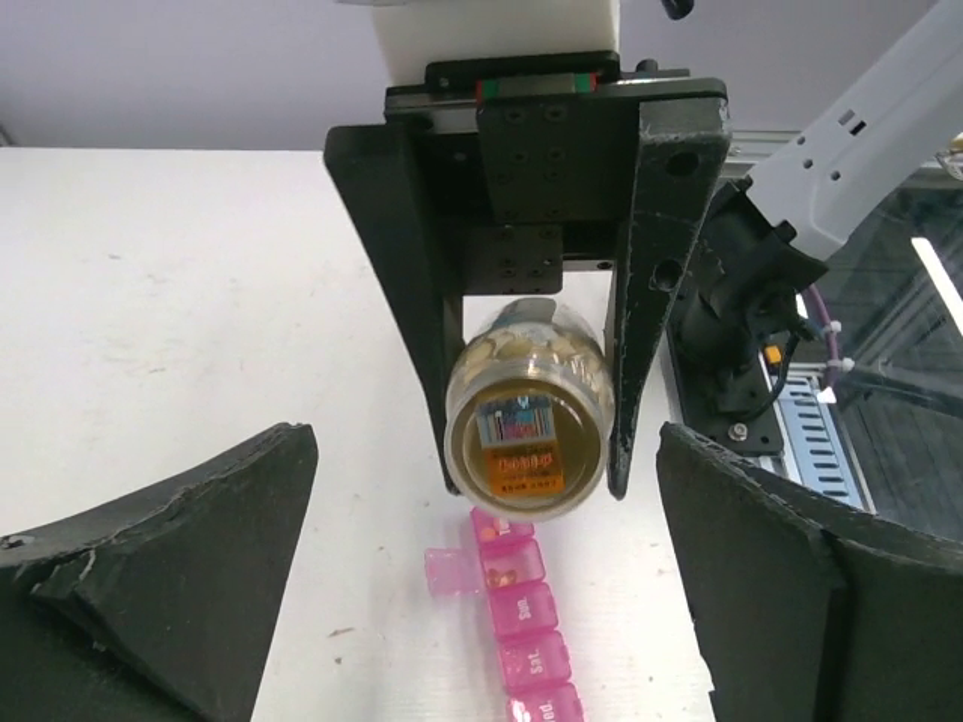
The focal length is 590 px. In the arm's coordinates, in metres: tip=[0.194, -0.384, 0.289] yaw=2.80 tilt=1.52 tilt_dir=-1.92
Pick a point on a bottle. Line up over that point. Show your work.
Bottle: pixel (530, 402)
Spot straight below the gripper: (482, 438)
Gap right in the picture ≈ 0.012 m
Gap up in the picture ≈ 0.001 m
Picture right, in the arm's axes = (cos(yaw), sin(yaw)) = (cos(2.80), sin(2.80)) = (-0.942, 0.335)
Picture up, in the arm's axes = (-sin(yaw), cos(yaw)) = (-0.335, -0.942)
Move = gap right × picture right + gap up × picture up = 0.012 × (-0.942, 0.335) + 0.001 × (-0.335, -0.942) = (-0.012, 0.003) m
Goal = tip + move = (0.194, -0.384) + (-0.012, 0.003) = (0.182, -0.381) m
Distance to move = √((-0.012)² + 0.003²) = 0.012 m
Lined up to begin with (within 0.02 m)? 0.012 < 0.02, so yes
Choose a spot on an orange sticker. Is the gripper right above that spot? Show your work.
Orange sticker: pixel (527, 470)
Spot straight below the gripper: (482, 438)
Gap right in the picture ≈ 0.012 m
Gap up in the picture ≈ -0.009 m
Picture right, in the arm's axes = (cos(yaw), sin(yaw)) = (cos(2.80), sin(2.80)) = (-0.942, 0.335)
Picture up, in the arm's axes = (-sin(yaw), cos(yaw)) = (-0.335, -0.942)
Move = gap right × picture right + gap up × picture up = 0.012 × (-0.942, 0.335) + (-0.009) × (-0.335, -0.942) = (-0.008, 0.012) m
Goal = tip + move = (0.194, -0.384) + (-0.008, 0.012) = (0.186, -0.372) m
Distance to move = √((-0.008)² + 0.012²) = 0.014 m
Lined up (within 0.02 m)? 0.014 < 0.02, so yes
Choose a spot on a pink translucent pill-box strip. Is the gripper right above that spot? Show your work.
Pink translucent pill-box strip: pixel (503, 570)
Spot straight below the gripper: (482, 438)
Gap right in the picture ≈ 0.009 m
Gap up in the picture ≈ 0.043 m, ignoring height (the point only appears below the landing spot because of the viewpoint)
Picture right, in the arm's axes = (cos(yaw), sin(yaw)) = (cos(2.80), sin(2.80)) = (-0.942, 0.335)
Picture up, in the arm's axes = (-sin(yaw), cos(yaw)) = (-0.335, -0.942)
Move = gap right × picture right + gap up × picture up = 0.009 × (-0.942, 0.335) + 0.043 × (-0.335, -0.942) = (-0.023, -0.037) m
Goal = tip + move = (0.194, -0.384) + (-0.023, -0.037) = (0.171, -0.421) m
Distance to move = √((-0.023)² + (-0.037)²) = 0.044 m
Lined up (within 0.02 m)? 0.044 ≥ 0.02, so no
